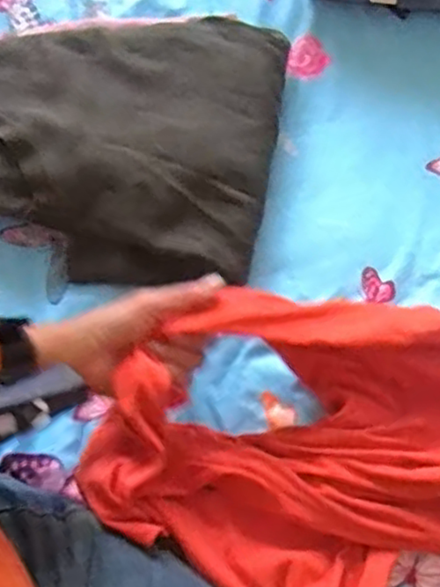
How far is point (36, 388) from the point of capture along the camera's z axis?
1.477 ft

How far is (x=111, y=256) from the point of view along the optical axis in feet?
2.024

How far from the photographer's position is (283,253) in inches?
24.98

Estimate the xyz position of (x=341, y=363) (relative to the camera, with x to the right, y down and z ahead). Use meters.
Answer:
(0.098, 0.055, 0.539)

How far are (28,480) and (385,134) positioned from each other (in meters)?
0.459

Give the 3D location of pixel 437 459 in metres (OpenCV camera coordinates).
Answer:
(0.172, 0.130, 0.532)

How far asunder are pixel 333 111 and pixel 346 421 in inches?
12.56

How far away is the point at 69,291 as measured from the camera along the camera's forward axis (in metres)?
0.633

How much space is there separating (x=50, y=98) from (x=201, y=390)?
11.58 inches

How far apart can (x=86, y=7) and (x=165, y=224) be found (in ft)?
0.950

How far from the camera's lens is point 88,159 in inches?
23.80

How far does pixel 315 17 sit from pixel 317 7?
13 millimetres

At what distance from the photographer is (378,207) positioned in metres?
0.641

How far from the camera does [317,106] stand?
0.685 meters

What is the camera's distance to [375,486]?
0.536 m

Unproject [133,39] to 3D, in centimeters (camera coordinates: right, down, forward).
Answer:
(-8.0, -23.8, 63.5)

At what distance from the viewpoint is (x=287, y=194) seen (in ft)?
2.136
